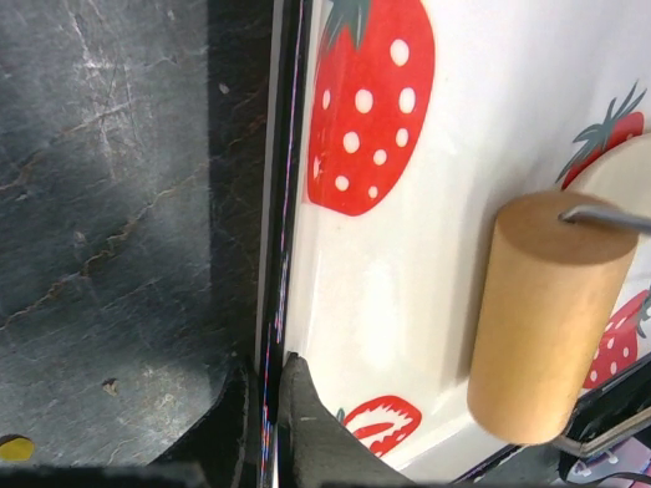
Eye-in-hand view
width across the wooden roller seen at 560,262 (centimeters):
3.9
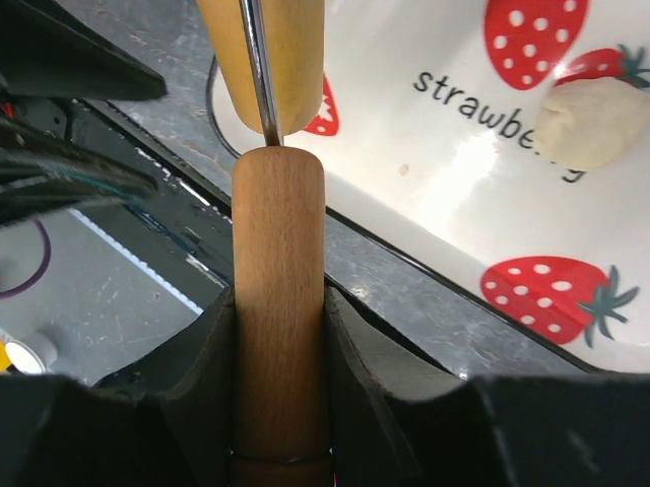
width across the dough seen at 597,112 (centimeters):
4.5
